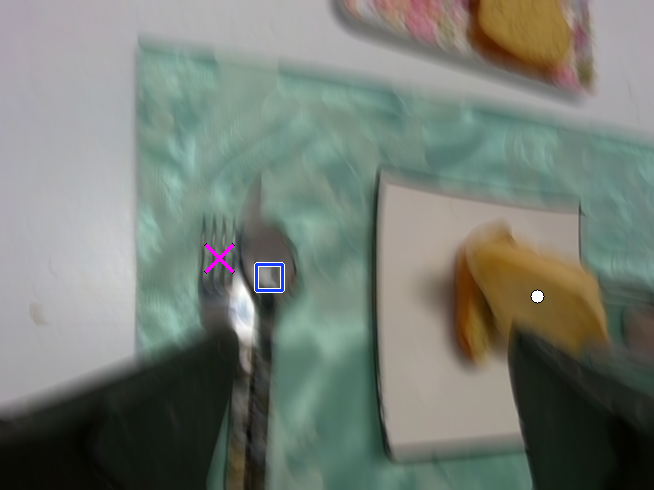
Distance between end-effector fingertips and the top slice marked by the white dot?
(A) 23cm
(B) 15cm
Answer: A
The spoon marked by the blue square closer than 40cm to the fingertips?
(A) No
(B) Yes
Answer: B
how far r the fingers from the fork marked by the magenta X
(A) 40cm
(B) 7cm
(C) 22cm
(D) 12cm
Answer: C
